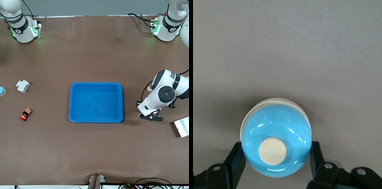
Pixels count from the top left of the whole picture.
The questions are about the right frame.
How wide does the hand have to open to take the bell seen at (276, 143) (cm)? approx. 5.6 centimeters
what depth is the bell seen at (276, 143) at
(in cm) approx. 12.5 centimeters
